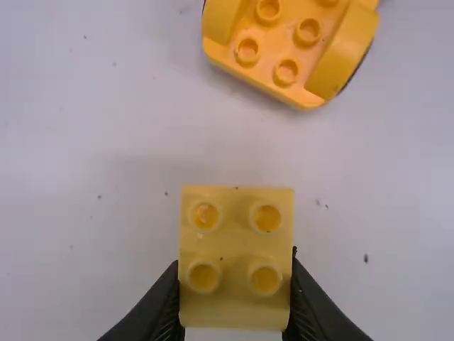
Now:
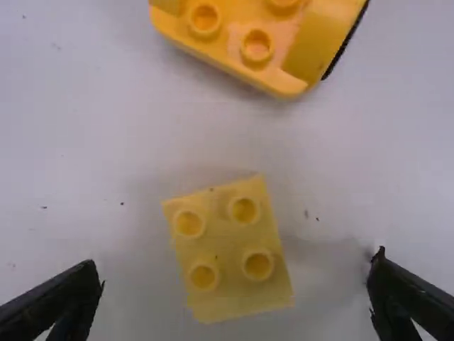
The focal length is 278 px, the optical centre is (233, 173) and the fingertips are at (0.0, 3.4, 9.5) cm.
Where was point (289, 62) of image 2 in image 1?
[311, 83]
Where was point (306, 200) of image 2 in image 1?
[318, 192]
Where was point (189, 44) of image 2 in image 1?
[232, 67]
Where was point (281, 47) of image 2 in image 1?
[305, 72]
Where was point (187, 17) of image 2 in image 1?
[233, 46]
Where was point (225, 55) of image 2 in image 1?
[262, 77]
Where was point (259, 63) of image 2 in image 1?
[288, 84]
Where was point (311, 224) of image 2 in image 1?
[321, 211]
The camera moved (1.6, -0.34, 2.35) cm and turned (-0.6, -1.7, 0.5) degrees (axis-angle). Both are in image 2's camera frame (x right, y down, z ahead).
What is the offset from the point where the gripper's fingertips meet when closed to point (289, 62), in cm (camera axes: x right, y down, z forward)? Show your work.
Match in image 1: (311, 83)
Lens distortion: small
Without the rotation = (311, 83) rotated by (0.6, 1.7, -0.5) degrees = (319, 78)
Parallax in x = 319 - 289 = 30 px
Pixels from centre = 319 - 233 = 86 px
Depth = (focal length * move right - pixels from centre * move ahead) / parallax = (278 * 1.6 - 86 * 2.35) / 30 = (444.8 - 202.1) / 30 = 242.7 / 30 = 8.1 cm
Right of the camera = (x - centre x) * depth / focal length = (289 - 233) * 8.1 / 278 = 1.6 cm
Down from the camera = (y - centre y) * depth / focal length = (62 - 173) * 8.1 / 278 = -3.2 cm
From the fingertips = (right, down, depth) - fingertips = (1.6, -3.2, 8.1) - (0.0, 3.4, 9.5) = (1.6, -6.6, -1.4) cm
Between the fingers? no
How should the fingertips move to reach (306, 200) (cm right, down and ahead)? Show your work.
Match in image 1: (318, 192)
Lens distortion: small
Without the rotation = (318, 192) rotated by (0.6, 1.7, -0.5) degrees = (327, 188)
Parallax in x = 327 - 306 = 21 px
Pixels from centre = 327 - 233 = 94 px
Depth = (focal length * move right - pixels from centre * move ahead) / parallax = (278 * 1.6 - 94 * 2.35) / 21 = (444.8 - 220.9) / 21 = 223.9 / 21 = 10.7 cm
Right of the camera = (x - centre x) * depth / focal length = (306 - 233) * 10.7 / 278 = 2.8 cm
Down from the camera = (y - centre y) * depth / focal length = (200 - 173) * 10.7 / 278 = 1.0 cm
From the fingertips = (right, down, depth) - fingertips = (2.8, 1.0, 10.7) - (0.0, 3.4, 9.5) = (2.8, -2.4, 1.2) cm
Between the fingers? no
